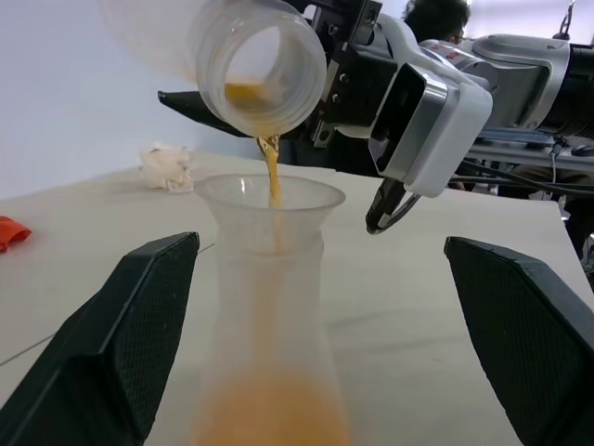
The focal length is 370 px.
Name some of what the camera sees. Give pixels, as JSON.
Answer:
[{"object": "clear funnel", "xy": [270, 198]}]

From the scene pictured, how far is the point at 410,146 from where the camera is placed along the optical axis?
0.484 feet

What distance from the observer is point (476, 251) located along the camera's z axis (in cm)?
8.8

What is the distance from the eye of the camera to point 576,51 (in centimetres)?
22.7

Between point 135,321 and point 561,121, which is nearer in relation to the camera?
point 135,321

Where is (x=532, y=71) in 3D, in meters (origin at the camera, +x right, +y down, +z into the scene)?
(0.151, -0.098, 0.228)

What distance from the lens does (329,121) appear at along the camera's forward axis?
0.521 ft

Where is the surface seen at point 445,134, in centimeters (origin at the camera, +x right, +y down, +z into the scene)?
(5.7, -3.5, 13.8)

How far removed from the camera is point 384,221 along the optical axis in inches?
8.38

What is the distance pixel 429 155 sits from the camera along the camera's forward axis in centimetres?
14.3

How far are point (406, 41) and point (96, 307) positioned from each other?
0.167 m

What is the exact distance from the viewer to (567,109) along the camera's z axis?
0.234m

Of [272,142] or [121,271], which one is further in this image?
[272,142]

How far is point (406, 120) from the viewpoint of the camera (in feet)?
0.476

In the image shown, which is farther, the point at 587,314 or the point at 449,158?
the point at 449,158

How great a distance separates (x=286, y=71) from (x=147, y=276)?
107 mm

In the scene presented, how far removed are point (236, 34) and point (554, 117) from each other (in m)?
0.221

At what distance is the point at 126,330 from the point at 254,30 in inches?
4.55
